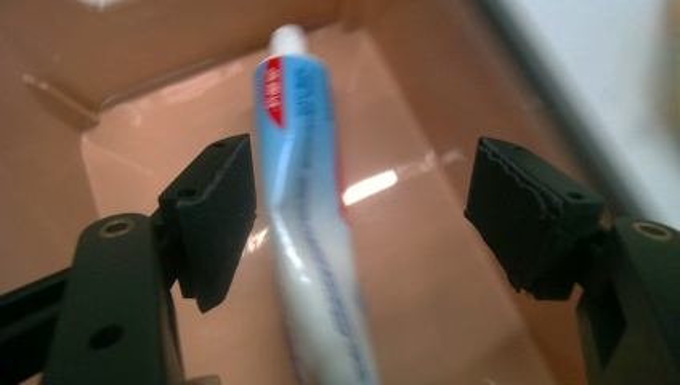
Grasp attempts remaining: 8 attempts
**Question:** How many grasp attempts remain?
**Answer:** There are 8 attempts remaining.

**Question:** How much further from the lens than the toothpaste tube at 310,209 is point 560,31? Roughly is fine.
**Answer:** Roughly 6 cm farther from the camera.

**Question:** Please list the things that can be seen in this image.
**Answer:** Toothpaste tube, tan container, dark gripper fingers

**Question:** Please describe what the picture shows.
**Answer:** The picture shows a blue and white tube with a red label area lying in a shiny, tan-coloured container, with dark gripper fingers on either side of the view.

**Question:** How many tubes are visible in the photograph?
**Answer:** There is one tube visible.

